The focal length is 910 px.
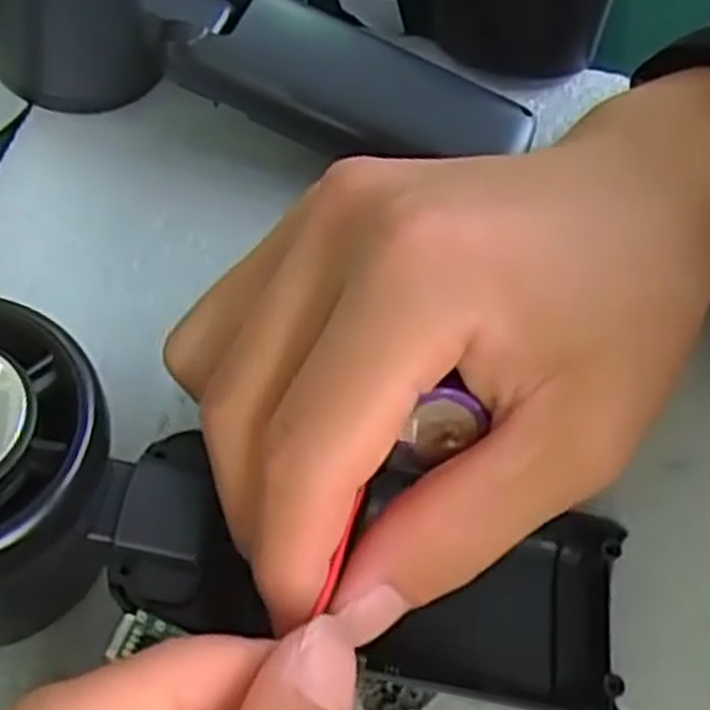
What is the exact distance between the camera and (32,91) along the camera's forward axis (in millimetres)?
258

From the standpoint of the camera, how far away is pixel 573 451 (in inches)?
6.39

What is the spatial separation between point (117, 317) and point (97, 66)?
75mm

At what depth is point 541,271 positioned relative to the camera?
6.08 inches

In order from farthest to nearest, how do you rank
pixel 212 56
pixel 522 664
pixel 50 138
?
1. pixel 50 138
2. pixel 212 56
3. pixel 522 664

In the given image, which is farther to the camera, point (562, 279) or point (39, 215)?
point (39, 215)

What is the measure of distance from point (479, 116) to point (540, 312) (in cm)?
12.0

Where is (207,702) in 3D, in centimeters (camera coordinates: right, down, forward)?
(-2.3, 5.3, 14.3)

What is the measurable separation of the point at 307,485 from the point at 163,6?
0.16 m

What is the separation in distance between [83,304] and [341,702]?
0.442 feet

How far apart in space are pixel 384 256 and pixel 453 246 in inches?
0.45

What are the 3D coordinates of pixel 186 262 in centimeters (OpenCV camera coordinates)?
(-4.6, -2.5, 24.7)

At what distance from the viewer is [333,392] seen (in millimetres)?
149

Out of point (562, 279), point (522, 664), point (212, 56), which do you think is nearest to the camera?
point (562, 279)

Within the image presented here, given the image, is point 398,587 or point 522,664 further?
point 522,664

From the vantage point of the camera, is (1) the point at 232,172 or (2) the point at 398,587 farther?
(1) the point at 232,172

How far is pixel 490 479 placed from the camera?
6.37 inches

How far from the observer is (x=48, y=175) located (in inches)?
10.21

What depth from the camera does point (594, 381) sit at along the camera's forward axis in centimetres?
16.2

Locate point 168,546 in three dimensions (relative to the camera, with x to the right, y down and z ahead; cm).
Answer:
(-3.6, 3.7, 18.0)

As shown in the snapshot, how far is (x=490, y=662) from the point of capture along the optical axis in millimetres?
193

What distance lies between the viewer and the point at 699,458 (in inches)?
8.94
